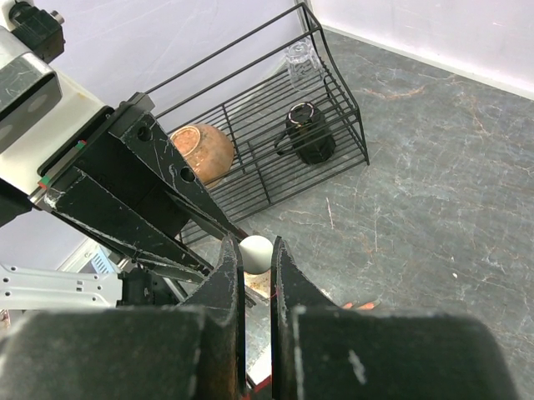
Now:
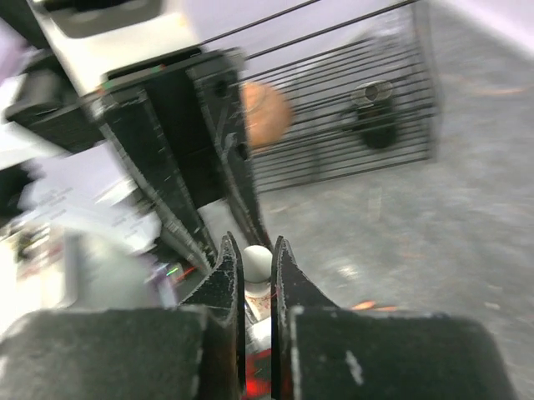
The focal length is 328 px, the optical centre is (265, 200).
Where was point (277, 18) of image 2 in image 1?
[199, 67]
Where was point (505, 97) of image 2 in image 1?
[410, 97]
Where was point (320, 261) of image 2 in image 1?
hidden
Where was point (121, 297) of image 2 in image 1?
hidden
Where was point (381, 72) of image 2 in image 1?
[303, 95]
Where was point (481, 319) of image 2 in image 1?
[447, 291]
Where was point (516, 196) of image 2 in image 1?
[443, 176]
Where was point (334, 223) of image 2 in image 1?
[295, 240]
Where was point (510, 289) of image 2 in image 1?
[462, 257]
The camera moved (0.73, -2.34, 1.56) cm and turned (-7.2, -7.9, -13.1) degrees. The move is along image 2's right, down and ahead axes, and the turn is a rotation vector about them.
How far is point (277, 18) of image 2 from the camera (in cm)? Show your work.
In image 1: (199, 67)
Lens distortion: small
Corrected for the turn = (199, 67) rotated by (7.2, 7.9, 13.1) degrees = (280, 11)
Disparity in y = 11 - 18 = -7 px, too small to triangulate
Estimated depth: about 73.8 cm
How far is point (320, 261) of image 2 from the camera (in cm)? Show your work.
In image 1: hidden, so can't triangulate
Estimated depth: about 58.8 cm
